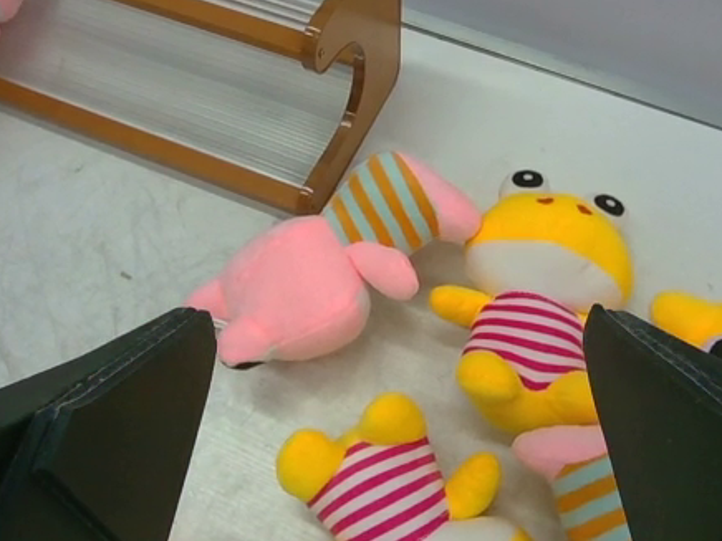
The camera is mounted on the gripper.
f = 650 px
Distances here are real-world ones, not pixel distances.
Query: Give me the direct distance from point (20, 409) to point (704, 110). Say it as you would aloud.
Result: sixty-five centimetres
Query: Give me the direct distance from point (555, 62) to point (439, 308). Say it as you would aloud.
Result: thirty-two centimetres
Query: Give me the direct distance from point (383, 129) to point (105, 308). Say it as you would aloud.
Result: twenty-eight centimetres
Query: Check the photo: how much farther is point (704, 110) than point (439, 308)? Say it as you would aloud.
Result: fourteen centimetres
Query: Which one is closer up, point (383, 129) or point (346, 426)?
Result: point (346, 426)
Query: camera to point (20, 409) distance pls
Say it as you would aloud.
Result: nine centimetres
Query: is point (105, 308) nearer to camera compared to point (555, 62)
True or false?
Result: true
